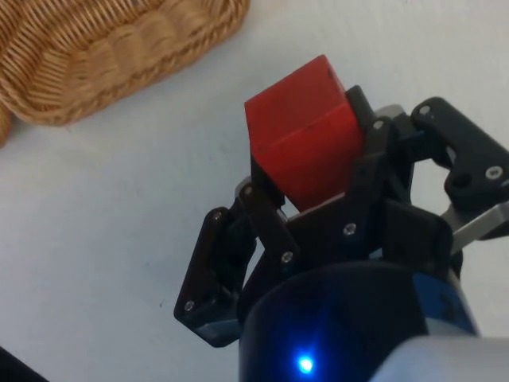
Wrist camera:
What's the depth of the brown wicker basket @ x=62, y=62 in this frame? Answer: Depth: 37.3 centimetres.
